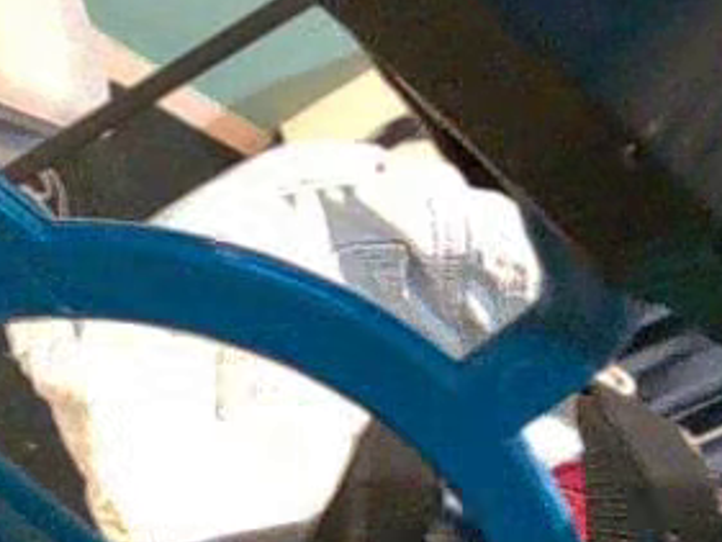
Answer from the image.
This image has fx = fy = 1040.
**For my depth test, please say which of the surface at [3, 235] and the surface at [255, 196] is the farther object.**
The surface at [255, 196].

**What's the range from the camera to the surface at [417, 348]? A rough figure will do.**
8cm.

**The surface at [548, 322] closer than 10cm to the lens? Reply YES or NO.**
YES.

**The surface at [353, 312] from the surface at [44, 294], distance? A rough figure will do.**
2cm.

**the depth at the surface at [353, 312]? A rough figure will do.**
8cm.

